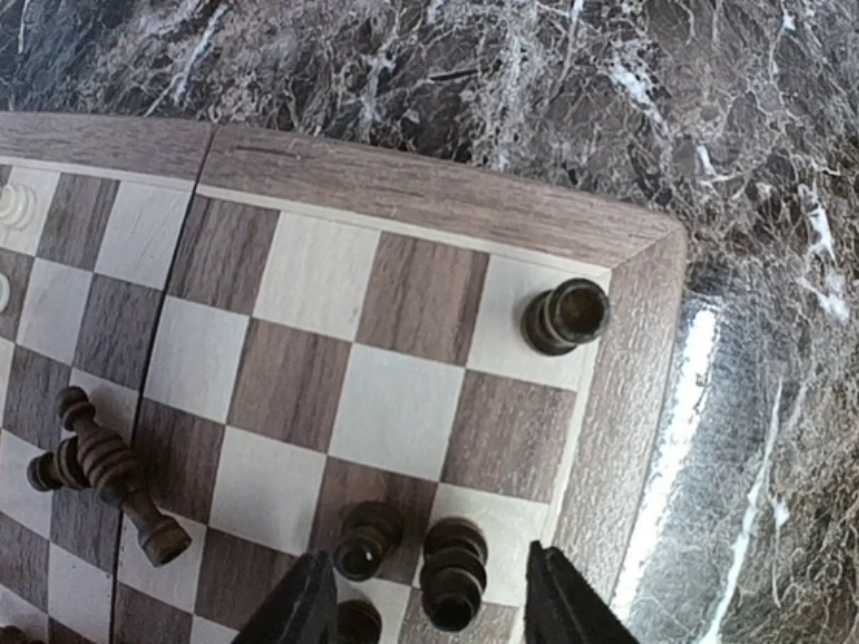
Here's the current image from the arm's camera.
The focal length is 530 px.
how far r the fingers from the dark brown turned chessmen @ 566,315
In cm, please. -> Around 5.9 centimeters to the dark brown turned chessmen @ 566,315.
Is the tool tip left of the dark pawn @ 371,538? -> no
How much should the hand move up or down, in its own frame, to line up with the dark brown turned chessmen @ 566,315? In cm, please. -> In the gripper's frame, the vertical correction needed to align with the dark brown turned chessmen @ 566,315 is 4.0 centimeters up.
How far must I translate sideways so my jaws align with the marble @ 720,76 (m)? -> It comes to 0.113 meters right.
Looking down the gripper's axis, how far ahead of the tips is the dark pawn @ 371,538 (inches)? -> 0.6 inches forward.
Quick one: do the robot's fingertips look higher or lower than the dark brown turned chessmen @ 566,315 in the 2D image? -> The robot's fingertips are lower in the 2D image.
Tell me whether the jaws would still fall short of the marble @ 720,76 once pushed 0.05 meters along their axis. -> yes
